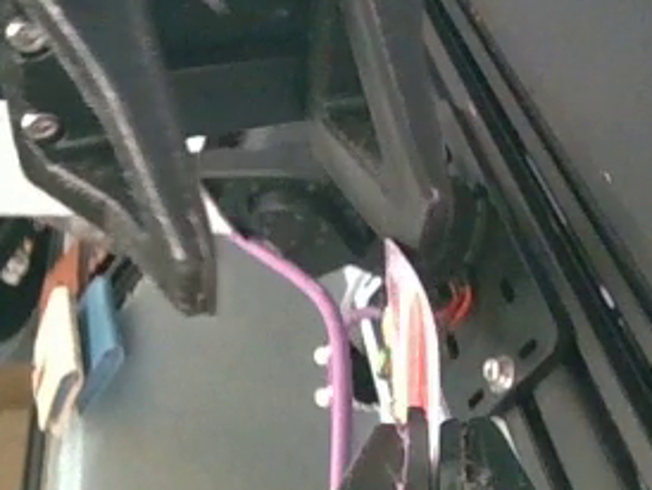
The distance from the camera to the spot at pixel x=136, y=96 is 144 millimetres.
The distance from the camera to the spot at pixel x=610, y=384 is 369 millimetres.
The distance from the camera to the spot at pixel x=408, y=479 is 79 millimetres.
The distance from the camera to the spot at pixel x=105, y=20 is 148 millimetres.
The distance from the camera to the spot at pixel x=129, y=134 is 142 millimetres.
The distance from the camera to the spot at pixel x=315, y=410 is 552 millimetres.
